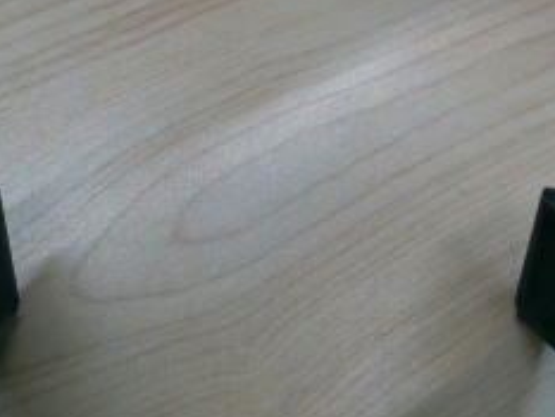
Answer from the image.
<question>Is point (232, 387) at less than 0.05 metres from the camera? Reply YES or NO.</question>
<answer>NO</answer>
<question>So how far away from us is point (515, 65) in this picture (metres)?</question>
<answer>about 0.128 metres</answer>
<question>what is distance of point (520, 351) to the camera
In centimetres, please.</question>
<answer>about 10.1 centimetres</answer>
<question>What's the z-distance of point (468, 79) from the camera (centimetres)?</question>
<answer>about 12.5 centimetres</answer>
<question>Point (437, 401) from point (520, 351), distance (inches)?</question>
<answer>about 0.8 inches</answer>
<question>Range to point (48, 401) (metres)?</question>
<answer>about 0.087 metres</answer>
